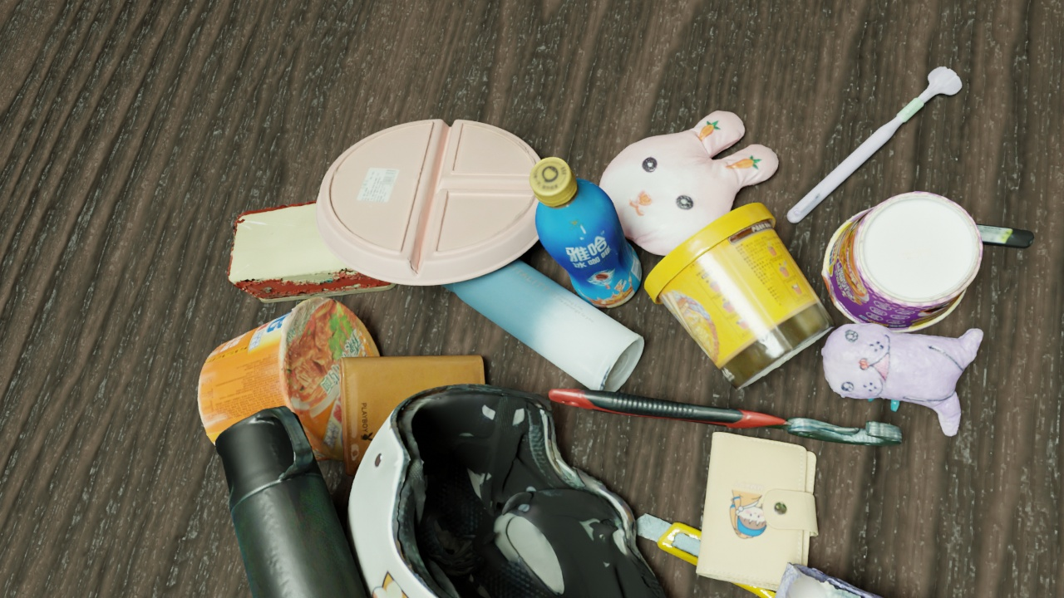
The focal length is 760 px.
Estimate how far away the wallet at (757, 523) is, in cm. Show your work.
Edges: (756, 437), (756, 587)
Actual size parallel to the image plane ≈ 11.8 cm
Size in the image = 587 - 437 = 150 px
Distance = focal length · actual size / size in the image = 760 · 11.8 / 150 = 59.8 cm
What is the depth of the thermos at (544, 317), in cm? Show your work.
Edges: (447, 284), (617, 391)
Actual size parallel to the image plane ≈ 18.3 cm
Size in the image = √((617 - 447)² + (391 - 284)²) = 201 px
Distance = focal length · actual size / size in the image = 760 · 18.3 / 201 = 69.2 cm
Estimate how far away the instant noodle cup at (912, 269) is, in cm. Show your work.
Edges: (823, 261), (980, 261)
Actual size parallel to the image plane ≈ 12.2 cm
Size in the image = 980 - 823 = 157 px
Distance = focal length · actual size / size in the image = 760 · 12.2 / 157 = 59.1 cm
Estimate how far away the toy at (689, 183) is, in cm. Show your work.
Edges: (630, 239), (765, 146)
Actual size parallel to the image plane ≈ 15.0 cm
Size in the image = √((765 - 630)² + (239 - 146)²) = 164 px
Distance = focal length · actual size / size in the image = 760 · 15.0 / 164 = 69.5 cm
